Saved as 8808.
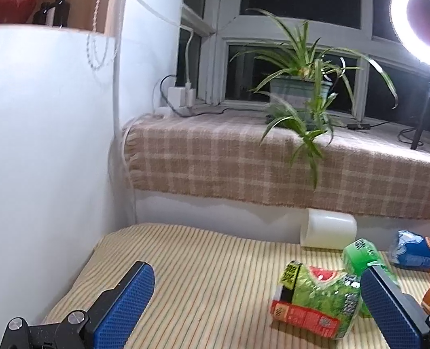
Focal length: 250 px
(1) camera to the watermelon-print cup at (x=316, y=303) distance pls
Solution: 22.4 centimetres
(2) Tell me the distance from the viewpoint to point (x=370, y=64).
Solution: 95.2 centimetres
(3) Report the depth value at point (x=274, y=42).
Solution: 103.1 centimetres
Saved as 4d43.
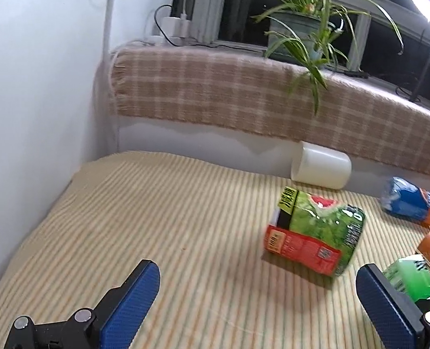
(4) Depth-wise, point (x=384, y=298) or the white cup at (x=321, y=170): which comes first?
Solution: Point (x=384, y=298)
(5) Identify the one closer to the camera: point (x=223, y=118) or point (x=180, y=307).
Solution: Point (x=180, y=307)
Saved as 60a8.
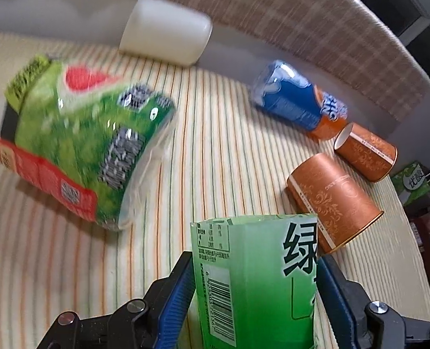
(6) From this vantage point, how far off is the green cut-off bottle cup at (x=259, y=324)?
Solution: 8.1 centimetres
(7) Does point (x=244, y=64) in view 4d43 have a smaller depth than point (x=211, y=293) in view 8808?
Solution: No
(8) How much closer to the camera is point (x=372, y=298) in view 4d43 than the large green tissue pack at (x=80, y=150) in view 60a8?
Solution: 2.2 centimetres
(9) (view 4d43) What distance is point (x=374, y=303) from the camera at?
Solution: 7.5 centimetres
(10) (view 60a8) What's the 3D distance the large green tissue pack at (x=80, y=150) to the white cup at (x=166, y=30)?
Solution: 19.9 centimetres
